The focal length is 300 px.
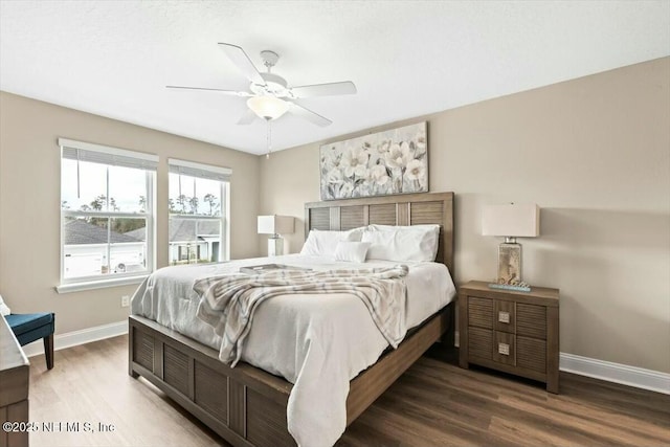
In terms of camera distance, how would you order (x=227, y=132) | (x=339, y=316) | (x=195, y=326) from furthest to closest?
(x=227, y=132) > (x=195, y=326) > (x=339, y=316)

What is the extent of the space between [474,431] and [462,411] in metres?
0.20

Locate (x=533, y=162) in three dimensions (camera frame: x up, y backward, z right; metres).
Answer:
(0.56, -2.78, 1.83)

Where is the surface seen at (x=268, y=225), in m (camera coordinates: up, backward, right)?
(-0.03, -4.45, -0.98)

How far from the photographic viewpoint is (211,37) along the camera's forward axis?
2.02 metres

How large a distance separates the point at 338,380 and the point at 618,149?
2.82 m

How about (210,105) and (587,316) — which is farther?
(210,105)

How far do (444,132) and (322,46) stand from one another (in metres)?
1.74

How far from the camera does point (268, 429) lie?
149 centimetres

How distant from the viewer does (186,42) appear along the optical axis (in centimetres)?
208

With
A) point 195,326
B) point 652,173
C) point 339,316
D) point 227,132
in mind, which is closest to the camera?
point 339,316

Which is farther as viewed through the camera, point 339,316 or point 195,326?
point 195,326

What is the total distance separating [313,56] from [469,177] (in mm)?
1952

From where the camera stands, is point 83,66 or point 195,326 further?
point 83,66

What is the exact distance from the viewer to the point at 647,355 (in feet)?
7.59

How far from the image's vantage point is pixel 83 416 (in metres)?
1.96

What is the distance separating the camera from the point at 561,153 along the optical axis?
104 inches

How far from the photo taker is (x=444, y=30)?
197 cm

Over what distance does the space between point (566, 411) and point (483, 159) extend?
7.12 ft

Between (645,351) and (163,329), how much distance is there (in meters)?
3.65

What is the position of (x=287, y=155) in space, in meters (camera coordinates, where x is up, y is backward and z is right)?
(1.09, -4.84, -0.77)

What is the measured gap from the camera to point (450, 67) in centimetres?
242

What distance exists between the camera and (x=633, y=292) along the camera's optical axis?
2.37 meters
